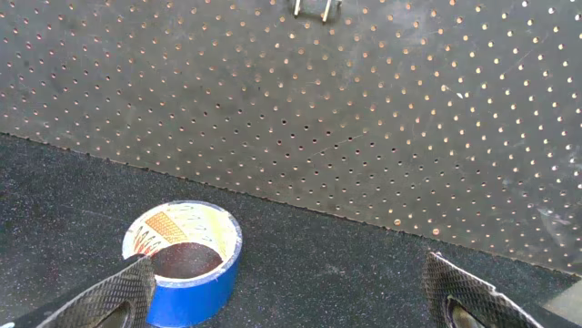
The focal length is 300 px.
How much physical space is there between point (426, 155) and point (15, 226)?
0.41 meters

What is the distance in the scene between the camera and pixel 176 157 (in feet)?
1.21

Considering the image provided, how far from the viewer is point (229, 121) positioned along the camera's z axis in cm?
34.5

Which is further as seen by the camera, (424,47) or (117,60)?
(117,60)

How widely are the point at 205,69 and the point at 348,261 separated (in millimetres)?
259

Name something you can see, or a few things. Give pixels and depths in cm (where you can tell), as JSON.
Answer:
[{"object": "tape roll", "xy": [209, 279], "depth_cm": 20.9}, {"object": "hook", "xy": [297, 7]}]

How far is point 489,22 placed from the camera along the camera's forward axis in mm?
283

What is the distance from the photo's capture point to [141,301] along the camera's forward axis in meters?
0.09

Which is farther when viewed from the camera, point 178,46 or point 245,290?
point 178,46

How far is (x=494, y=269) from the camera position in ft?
1.20

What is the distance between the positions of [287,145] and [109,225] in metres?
0.20

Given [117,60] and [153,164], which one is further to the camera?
[153,164]

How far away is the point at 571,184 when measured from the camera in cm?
34.2

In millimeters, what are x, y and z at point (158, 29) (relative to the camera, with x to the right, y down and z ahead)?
(-137, -144, 311)

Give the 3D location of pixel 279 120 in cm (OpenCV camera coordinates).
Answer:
(-1.1, -5.2, 34.0)

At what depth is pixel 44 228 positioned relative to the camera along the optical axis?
10.61 inches

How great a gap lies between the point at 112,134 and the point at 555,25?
1.592ft

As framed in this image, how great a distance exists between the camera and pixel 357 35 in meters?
0.30
